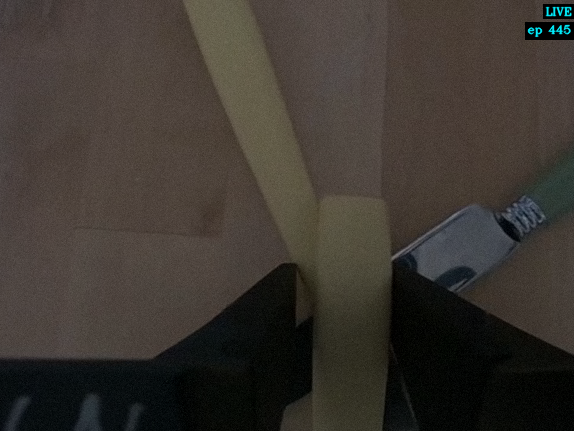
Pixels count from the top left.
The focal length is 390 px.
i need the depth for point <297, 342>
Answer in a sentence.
From the lens, point <297, 342> is about 10.1cm away.
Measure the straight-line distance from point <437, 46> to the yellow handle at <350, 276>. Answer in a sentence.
In the real scene, point <437, 46> and the yellow handle at <350, 276> are separated by 7.6cm, point to point.
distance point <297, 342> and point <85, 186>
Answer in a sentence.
A string stretched from point <297, 342> to point <85, 186> would measure 8.0cm.
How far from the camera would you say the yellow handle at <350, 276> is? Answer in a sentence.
Judging by eye, the yellow handle at <350, 276> is 9.4cm from the camera.
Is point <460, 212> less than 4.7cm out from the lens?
Nope
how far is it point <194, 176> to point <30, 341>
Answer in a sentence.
The distance from point <194, 176> to point <30, 341> is 6.7cm.
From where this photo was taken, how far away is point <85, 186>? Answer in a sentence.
The camera is separated from point <85, 186> by 12.1cm.
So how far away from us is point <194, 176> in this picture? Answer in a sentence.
The picture puts point <194, 176> at a depth of 11.8cm.
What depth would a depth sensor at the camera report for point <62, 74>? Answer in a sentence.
The estimated depth of point <62, 74> from the camera is 12.9cm.
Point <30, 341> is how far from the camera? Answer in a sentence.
The distance from the camera to point <30, 341> is 11.5cm.
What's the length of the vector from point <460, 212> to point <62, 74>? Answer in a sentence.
The vector from point <460, 212> to point <62, 74> has a length of 13.1cm.
